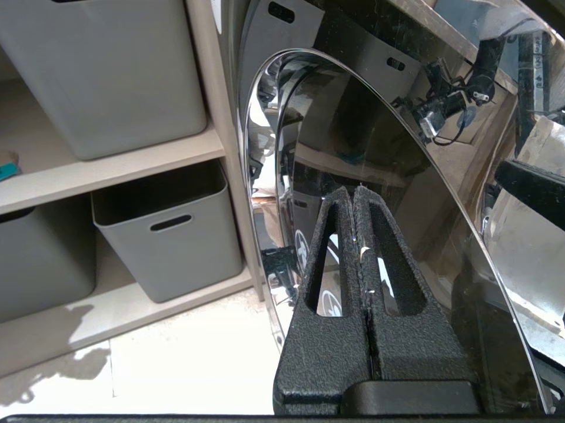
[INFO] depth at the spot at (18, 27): 52.0 cm
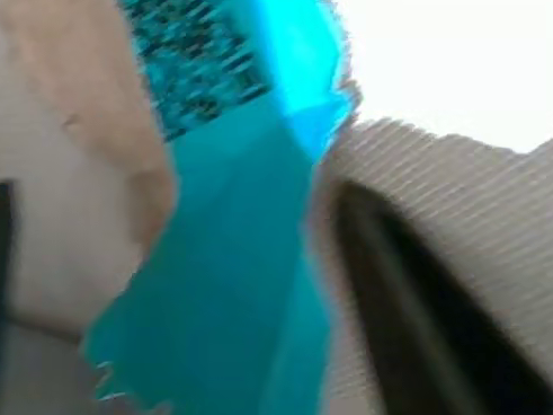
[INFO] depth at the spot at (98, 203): 19.0 cm
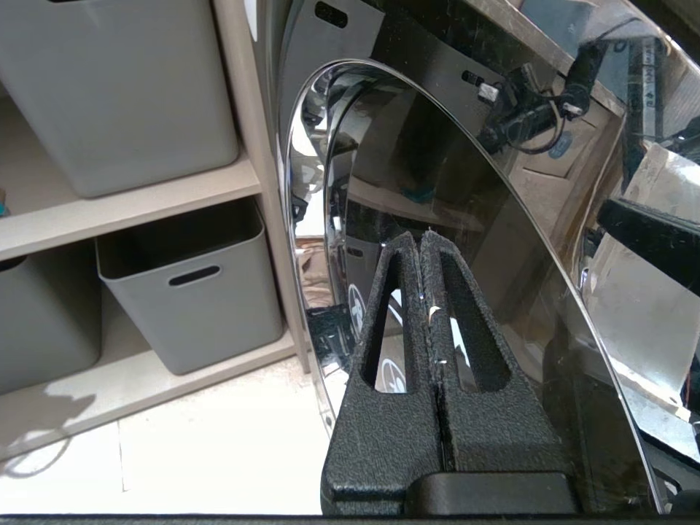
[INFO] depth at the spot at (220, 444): 87.5 cm
